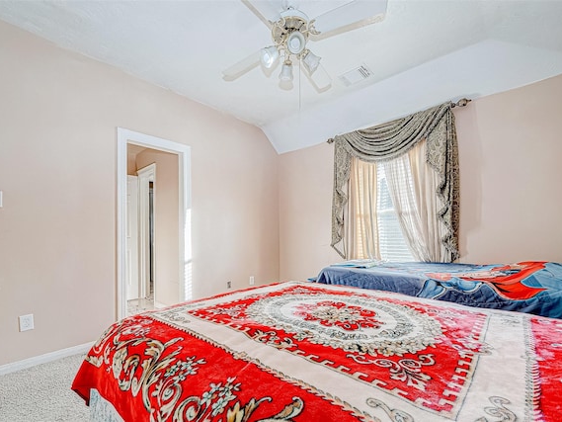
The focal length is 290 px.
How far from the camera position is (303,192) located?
4465mm

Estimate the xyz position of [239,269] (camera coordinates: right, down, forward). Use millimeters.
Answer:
(-592, 825, 4140)

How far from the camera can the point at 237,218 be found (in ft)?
13.7

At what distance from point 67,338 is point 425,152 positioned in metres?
3.89

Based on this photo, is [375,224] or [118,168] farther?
[375,224]

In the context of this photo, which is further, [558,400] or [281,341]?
[281,341]

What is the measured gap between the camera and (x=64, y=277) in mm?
2493

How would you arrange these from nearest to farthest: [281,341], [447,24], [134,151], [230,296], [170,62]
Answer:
[281,341]
[230,296]
[447,24]
[170,62]
[134,151]

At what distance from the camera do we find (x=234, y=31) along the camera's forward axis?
2.38 meters

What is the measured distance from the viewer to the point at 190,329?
1083mm

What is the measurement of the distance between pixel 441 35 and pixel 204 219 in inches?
120

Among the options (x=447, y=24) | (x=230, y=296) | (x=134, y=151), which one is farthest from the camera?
(x=134, y=151)

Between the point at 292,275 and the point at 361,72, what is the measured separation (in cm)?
294

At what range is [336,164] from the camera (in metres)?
3.99

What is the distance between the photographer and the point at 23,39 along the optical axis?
235cm

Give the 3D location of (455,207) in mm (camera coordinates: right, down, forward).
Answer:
(1758, -38, 3023)

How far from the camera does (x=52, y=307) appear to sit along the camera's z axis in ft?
7.92

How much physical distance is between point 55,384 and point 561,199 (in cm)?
416

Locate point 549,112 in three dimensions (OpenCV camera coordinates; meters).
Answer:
(2.30, -0.85, 2.60)

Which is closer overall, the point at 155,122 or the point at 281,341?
the point at 281,341

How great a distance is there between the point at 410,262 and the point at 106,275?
3119 mm

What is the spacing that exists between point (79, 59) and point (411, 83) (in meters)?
3.25

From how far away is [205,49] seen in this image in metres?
2.62
